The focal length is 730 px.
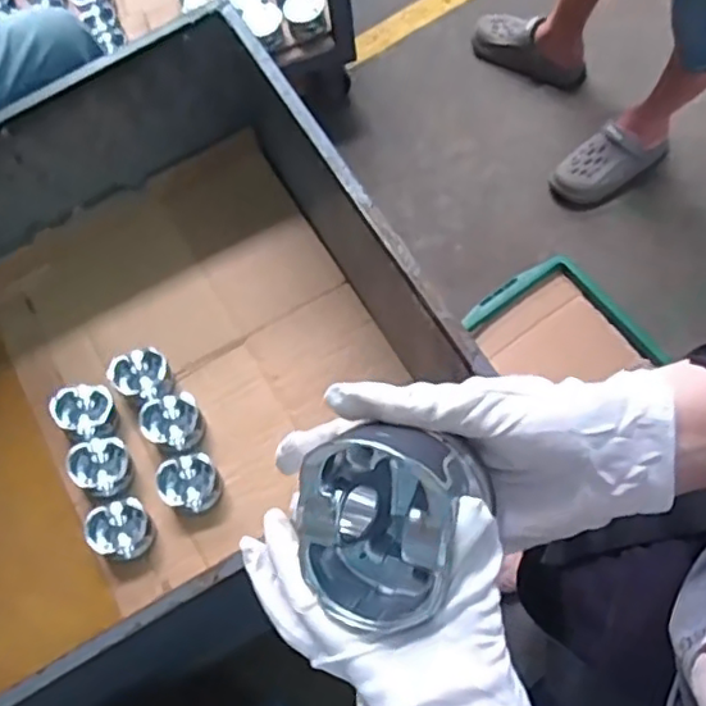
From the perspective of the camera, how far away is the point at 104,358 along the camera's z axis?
122.0cm

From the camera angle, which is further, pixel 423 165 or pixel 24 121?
pixel 423 165

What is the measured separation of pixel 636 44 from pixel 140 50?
111.7cm

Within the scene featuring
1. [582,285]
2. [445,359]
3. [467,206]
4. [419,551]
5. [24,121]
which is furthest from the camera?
[467,206]

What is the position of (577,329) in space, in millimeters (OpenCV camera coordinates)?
(447, -43, 1457)

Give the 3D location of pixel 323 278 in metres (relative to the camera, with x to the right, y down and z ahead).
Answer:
(-0.047, -0.117, 1.226)

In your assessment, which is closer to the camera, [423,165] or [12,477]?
[12,477]

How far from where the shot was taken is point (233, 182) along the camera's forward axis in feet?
4.23

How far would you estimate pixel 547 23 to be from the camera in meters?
1.68

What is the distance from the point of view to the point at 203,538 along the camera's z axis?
3.475 ft

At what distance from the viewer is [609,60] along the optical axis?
1.74 meters

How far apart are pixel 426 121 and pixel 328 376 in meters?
0.89

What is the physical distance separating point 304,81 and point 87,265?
724 mm

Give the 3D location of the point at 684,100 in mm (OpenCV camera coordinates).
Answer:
(706, -528, 1609)

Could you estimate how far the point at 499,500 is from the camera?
325mm

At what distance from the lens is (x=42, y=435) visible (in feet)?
3.58

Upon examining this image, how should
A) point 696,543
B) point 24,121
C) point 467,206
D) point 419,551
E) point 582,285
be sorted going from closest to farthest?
1. point 419,551
2. point 696,543
3. point 24,121
4. point 582,285
5. point 467,206

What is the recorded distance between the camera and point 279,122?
1215 millimetres

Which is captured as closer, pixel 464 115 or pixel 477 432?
pixel 477 432

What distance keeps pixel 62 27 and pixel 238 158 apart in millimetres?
404

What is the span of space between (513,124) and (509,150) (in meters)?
0.06

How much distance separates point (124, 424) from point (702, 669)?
0.96 metres

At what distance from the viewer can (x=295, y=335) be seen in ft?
3.94
